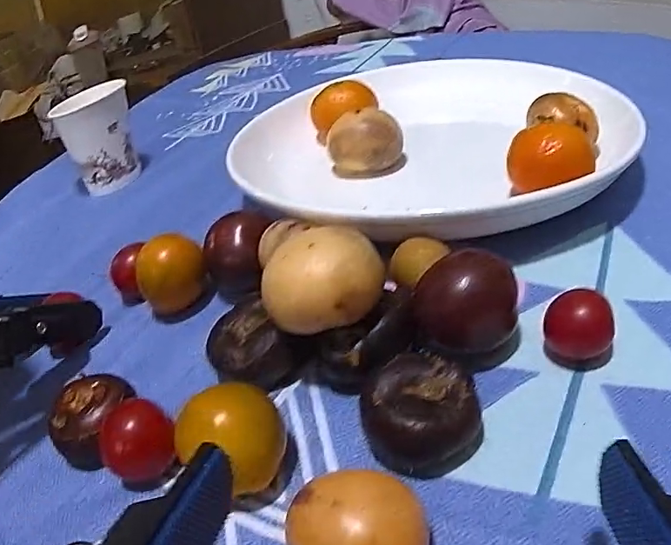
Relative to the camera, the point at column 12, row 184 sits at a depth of 1.581 m.
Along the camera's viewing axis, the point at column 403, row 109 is 0.398 m out.
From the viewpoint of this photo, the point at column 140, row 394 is 0.222 m away.
